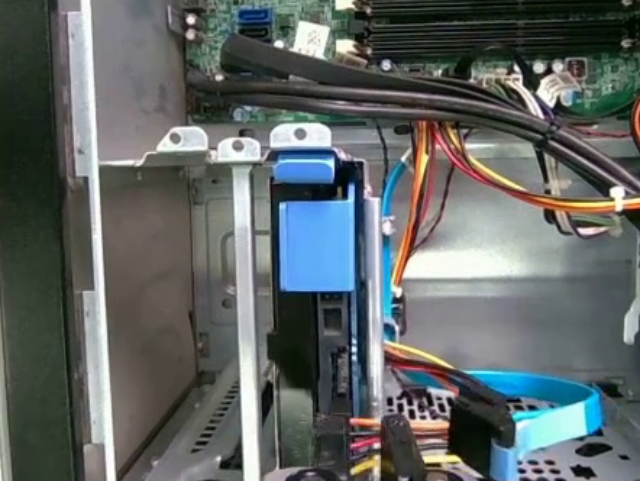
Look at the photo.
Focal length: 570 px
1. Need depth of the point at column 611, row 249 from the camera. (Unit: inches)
12.3
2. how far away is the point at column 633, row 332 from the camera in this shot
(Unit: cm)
25.7
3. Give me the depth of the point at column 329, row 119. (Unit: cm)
29.8
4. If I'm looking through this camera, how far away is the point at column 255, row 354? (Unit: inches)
6.8
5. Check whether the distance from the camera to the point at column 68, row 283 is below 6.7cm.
No.
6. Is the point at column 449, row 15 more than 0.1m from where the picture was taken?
Yes.
